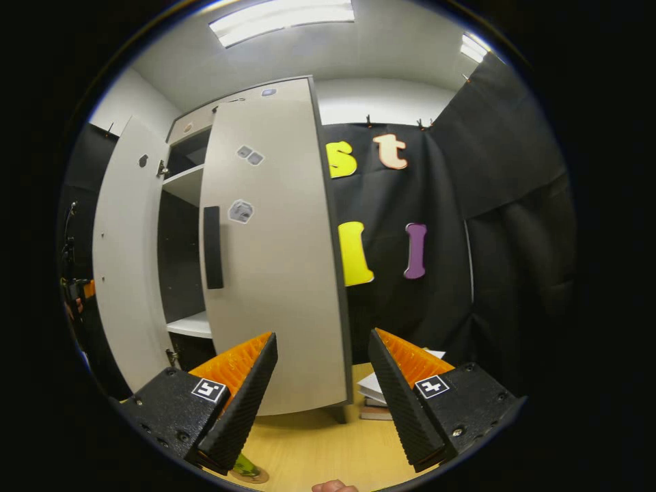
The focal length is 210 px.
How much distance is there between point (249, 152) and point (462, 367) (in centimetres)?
50.1

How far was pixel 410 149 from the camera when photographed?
1.010m

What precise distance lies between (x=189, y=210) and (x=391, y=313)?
3.534 ft

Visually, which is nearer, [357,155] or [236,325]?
[236,325]

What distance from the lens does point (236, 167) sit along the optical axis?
0.375 meters

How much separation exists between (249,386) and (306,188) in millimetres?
380

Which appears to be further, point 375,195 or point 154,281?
point 375,195

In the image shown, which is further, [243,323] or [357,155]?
[357,155]

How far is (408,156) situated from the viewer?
1007mm

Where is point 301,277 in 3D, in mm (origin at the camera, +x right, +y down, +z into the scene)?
(-47, 63, 368)

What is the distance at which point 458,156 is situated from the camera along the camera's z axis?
0.879m

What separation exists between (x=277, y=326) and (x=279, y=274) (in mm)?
111

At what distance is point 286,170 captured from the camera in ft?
1.279

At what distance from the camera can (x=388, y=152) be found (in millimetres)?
1007

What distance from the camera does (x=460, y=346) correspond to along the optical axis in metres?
0.938

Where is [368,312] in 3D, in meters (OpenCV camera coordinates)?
(0.204, 0.367, 0.958)

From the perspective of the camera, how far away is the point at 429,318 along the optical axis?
95.6 centimetres

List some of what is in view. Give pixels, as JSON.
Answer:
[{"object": "round coaster", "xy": [262, 477]}]
